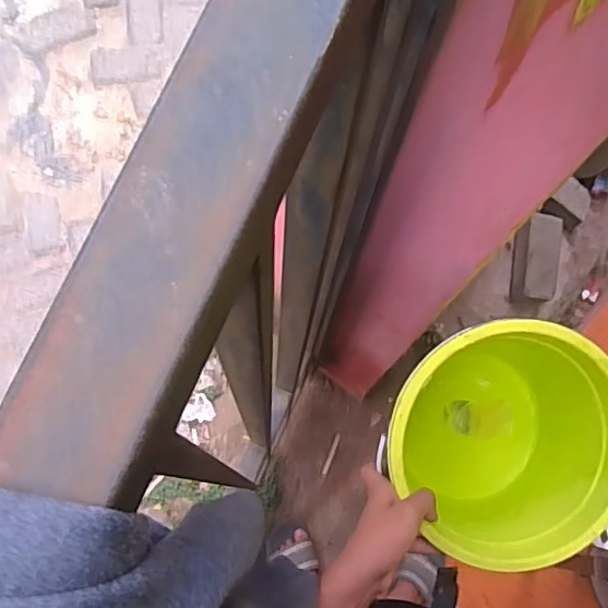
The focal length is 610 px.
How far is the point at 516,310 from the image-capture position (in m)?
1.61

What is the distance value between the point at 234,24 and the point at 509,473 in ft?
2.22

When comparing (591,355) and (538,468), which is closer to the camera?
(591,355)

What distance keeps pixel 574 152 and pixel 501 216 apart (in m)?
0.13

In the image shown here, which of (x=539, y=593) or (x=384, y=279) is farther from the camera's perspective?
(x=539, y=593)

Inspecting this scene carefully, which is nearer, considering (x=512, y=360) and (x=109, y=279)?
(x=109, y=279)

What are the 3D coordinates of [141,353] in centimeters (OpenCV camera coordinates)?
(-3.9, 1.3, 14.8)

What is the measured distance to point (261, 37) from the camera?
17.7 centimetres

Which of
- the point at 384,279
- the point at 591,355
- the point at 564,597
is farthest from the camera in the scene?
the point at 564,597

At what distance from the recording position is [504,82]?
49.3 cm

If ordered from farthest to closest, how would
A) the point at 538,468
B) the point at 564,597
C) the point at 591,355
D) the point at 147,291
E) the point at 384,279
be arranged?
the point at 564,597
the point at 384,279
the point at 538,468
the point at 591,355
the point at 147,291

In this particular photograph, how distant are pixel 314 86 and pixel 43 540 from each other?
0.13 meters

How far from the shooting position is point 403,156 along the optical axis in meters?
0.66

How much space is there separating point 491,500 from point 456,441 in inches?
3.23

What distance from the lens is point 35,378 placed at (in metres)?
0.14

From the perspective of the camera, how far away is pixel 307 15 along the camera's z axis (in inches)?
7.05

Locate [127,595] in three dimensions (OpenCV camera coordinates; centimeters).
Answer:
(-4.2, 7.0, 13.5)

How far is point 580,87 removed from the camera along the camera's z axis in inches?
17.91

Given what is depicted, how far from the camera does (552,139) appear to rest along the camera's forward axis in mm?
508

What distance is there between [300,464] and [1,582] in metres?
1.47

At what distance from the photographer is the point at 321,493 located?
5.002 feet

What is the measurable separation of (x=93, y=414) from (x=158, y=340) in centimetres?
2.4

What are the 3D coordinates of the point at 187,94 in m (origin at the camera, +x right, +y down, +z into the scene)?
(-0.030, -0.051, 0.170)
